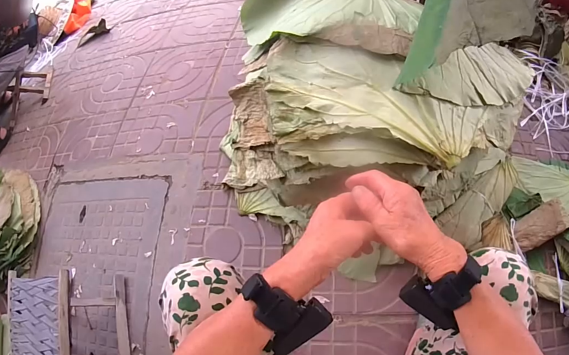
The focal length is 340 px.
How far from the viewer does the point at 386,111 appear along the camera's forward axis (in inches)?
19.25

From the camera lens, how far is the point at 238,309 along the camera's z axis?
29.1cm

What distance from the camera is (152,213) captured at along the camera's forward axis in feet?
2.836

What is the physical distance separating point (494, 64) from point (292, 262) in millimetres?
590

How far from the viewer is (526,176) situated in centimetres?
80.5

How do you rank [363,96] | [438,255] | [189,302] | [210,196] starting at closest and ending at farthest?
1. [438,255]
2. [189,302]
3. [363,96]
4. [210,196]

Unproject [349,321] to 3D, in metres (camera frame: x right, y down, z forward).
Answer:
(0.133, 0.310, 0.675)

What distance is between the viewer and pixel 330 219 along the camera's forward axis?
0.328 m

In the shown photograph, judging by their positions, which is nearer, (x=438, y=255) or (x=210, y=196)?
(x=438, y=255)

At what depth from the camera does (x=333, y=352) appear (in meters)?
0.648

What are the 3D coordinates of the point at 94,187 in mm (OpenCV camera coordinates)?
(-603, 4, 949)

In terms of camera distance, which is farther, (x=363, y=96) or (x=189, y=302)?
(x=363, y=96)

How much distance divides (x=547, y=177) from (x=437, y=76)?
0.603 metres

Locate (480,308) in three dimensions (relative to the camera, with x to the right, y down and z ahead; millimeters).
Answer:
(188, 126, 272)

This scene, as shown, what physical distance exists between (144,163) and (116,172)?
0.102m

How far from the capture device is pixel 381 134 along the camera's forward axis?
1.595ft

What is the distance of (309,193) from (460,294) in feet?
1.197

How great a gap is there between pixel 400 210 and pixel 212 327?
0.211 metres

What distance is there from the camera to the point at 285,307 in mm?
296

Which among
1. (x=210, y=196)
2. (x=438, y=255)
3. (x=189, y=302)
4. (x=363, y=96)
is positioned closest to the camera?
(x=438, y=255)

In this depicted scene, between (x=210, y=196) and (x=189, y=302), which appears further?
(x=210, y=196)

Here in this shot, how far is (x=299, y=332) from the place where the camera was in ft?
1.052

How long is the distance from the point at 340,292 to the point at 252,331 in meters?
0.459
